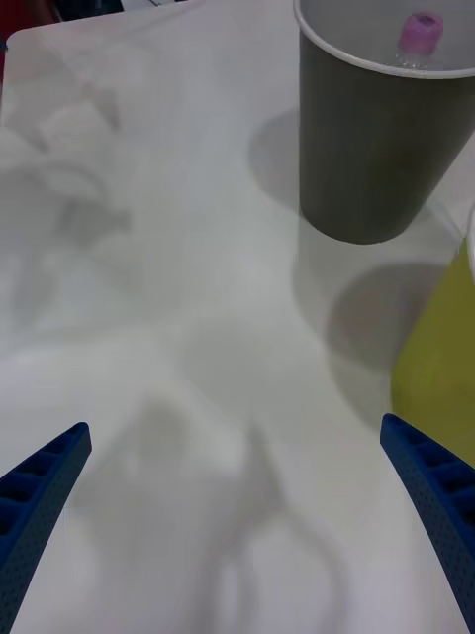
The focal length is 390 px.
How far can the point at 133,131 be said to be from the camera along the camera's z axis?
23.75 inches

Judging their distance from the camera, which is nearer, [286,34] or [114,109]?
[114,109]

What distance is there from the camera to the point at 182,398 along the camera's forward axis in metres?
0.406

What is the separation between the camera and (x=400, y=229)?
0.479m

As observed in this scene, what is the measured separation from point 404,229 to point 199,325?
11.19 inches

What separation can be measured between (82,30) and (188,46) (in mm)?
214

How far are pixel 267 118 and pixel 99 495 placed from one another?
572 mm

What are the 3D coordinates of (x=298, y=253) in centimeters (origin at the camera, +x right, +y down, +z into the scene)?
(8.1, -8.4, 48.8)

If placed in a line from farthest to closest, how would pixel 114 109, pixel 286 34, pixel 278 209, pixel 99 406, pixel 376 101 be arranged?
pixel 286 34, pixel 114 109, pixel 278 209, pixel 99 406, pixel 376 101

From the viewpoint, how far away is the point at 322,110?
35.4 centimetres

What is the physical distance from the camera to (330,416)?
39.4 centimetres

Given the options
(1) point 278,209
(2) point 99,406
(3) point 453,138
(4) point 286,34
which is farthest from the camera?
(4) point 286,34

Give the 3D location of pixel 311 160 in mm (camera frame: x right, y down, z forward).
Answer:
(85, -173, 421)

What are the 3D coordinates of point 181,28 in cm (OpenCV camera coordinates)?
(-9.9, -56.1, 73.8)

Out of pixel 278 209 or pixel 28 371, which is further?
pixel 278 209

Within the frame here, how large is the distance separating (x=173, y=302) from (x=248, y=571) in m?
0.282

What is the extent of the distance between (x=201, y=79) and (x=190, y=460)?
2.029 feet

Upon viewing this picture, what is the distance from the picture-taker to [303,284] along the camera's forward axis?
46.7cm

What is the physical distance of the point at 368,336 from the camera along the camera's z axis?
432mm

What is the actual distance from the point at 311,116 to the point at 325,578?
0.424 metres

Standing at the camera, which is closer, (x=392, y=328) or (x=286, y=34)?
(x=392, y=328)

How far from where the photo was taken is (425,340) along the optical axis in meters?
0.315

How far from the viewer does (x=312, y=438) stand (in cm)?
38.5
